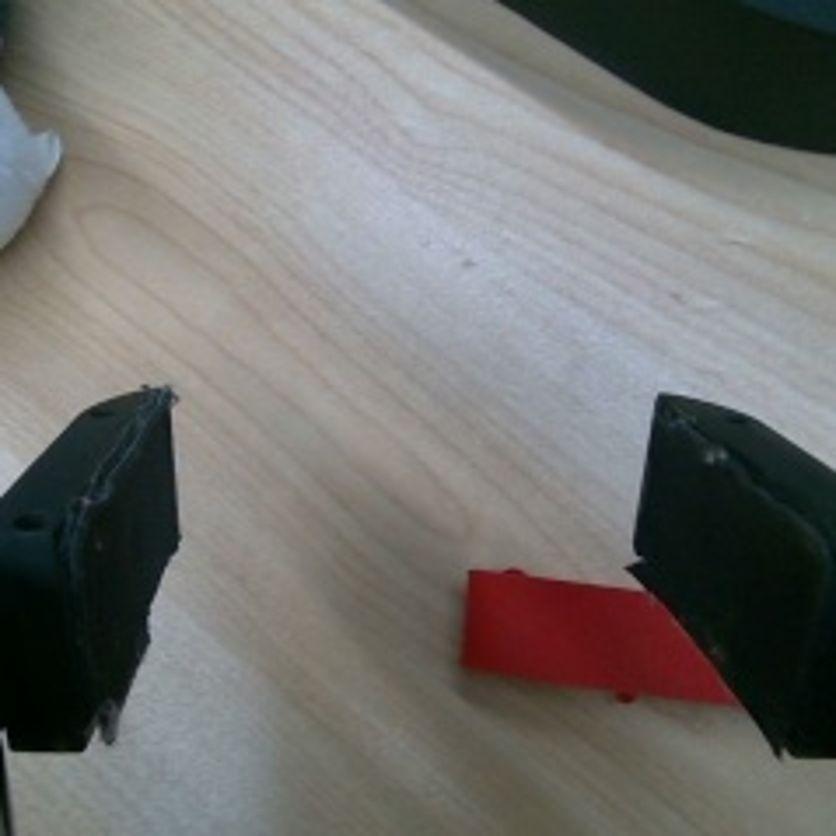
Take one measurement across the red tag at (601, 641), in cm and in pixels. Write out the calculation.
Actual size ~ 1.5 cm
Edges: (595, 686), (610, 589)
Size in the image = sqrt((610 - 595)**2 + (686 - 589)**2) = 98 px
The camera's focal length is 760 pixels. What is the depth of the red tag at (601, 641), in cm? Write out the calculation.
Depth = focal length * actual size / size in the image = 760 * 1.5 / 98 = 11.6 cm
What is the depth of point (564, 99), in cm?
15.7
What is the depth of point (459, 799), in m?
0.128
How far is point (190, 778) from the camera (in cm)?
13.2
